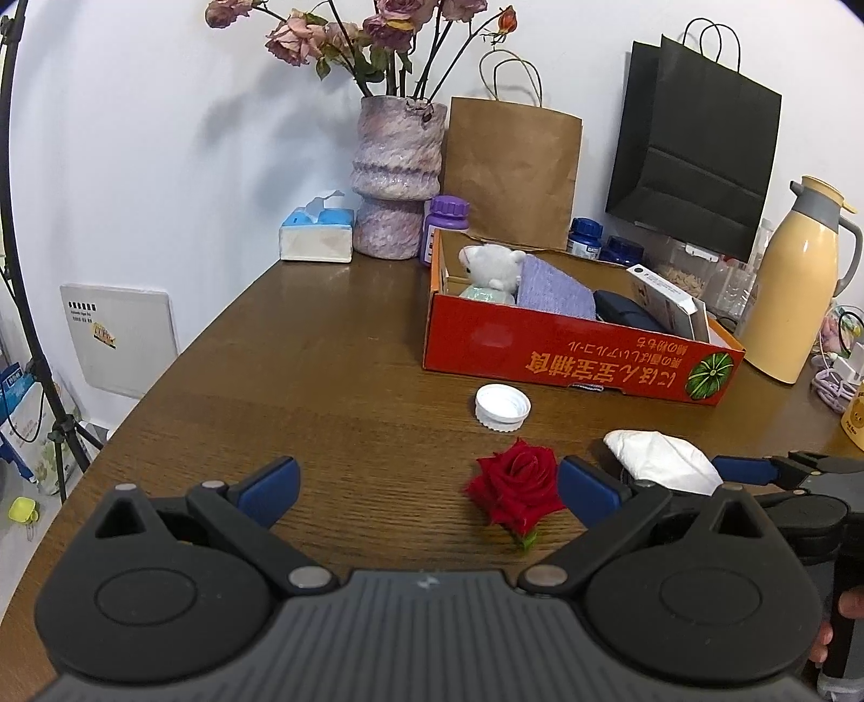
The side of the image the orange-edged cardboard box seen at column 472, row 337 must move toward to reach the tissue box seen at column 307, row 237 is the left.
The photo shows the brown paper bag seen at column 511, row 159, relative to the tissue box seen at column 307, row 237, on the right.
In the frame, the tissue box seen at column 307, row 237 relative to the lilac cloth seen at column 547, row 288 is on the left.
